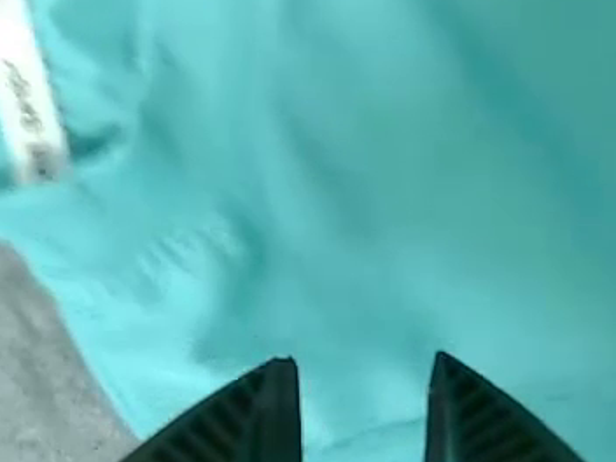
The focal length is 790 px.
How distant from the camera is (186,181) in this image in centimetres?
14.6

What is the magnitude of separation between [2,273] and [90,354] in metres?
0.036

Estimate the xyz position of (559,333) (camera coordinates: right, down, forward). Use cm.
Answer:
(4.9, 2.0, 15.1)

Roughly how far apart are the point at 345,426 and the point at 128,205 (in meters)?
0.061

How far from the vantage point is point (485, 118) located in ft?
0.487

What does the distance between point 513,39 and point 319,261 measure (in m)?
0.056

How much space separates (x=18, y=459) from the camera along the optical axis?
0.184 m

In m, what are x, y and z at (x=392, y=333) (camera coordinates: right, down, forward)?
(0.017, 0.020, 0.155)

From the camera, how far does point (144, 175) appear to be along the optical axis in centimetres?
14.3

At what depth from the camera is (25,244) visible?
146 mm

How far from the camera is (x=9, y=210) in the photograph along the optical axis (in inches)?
5.60

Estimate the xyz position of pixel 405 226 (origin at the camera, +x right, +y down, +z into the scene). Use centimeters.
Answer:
(1.9, -0.1, 15.2)

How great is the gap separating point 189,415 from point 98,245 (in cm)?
4.5

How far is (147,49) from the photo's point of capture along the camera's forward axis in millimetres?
142

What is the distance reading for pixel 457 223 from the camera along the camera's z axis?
15.2 centimetres

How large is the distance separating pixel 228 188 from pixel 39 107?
0.035 meters

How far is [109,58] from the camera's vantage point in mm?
142
